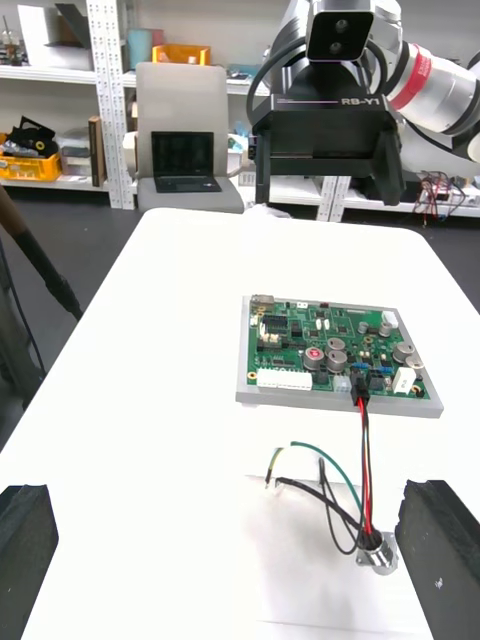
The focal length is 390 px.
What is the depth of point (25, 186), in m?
2.63
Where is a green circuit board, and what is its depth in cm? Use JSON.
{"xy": [274, 334], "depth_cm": 43.4}
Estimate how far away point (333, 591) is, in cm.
37.2
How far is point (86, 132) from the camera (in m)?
2.60
